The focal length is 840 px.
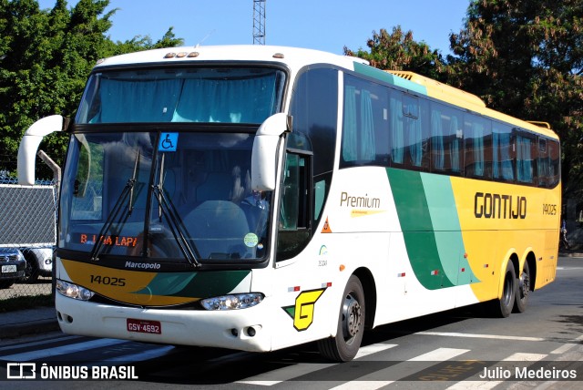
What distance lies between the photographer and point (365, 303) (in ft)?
36.4

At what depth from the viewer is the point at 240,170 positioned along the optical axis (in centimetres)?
858

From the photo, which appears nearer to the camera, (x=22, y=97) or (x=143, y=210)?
(x=143, y=210)

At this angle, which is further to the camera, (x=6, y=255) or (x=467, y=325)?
(x=6, y=255)

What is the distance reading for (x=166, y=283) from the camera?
8484 millimetres

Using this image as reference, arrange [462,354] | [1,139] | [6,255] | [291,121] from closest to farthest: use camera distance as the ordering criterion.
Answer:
1. [291,121]
2. [462,354]
3. [6,255]
4. [1,139]

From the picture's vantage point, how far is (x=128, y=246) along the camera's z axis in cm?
870

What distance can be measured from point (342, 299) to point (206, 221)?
2.35m

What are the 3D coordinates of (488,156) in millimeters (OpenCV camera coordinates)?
(3648, -716, 15594)

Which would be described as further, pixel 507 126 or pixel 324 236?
pixel 507 126

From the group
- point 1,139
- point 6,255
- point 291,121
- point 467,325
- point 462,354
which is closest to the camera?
point 291,121

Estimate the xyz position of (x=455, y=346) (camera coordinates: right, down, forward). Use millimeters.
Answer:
(2321, 2141, 11898)

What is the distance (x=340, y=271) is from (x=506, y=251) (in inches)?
293

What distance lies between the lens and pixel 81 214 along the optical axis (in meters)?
9.12

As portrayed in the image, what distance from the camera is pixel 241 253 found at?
8438 millimetres

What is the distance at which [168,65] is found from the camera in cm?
930

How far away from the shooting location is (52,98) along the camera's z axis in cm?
3069

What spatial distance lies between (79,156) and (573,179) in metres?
38.2

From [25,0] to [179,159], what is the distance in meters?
24.8

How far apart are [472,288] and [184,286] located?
758 centimetres

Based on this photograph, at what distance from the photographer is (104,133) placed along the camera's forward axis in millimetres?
9211

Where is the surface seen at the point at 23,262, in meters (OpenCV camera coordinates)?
(-5.64, 1.43, 17.73)

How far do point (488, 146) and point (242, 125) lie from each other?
8.14 meters
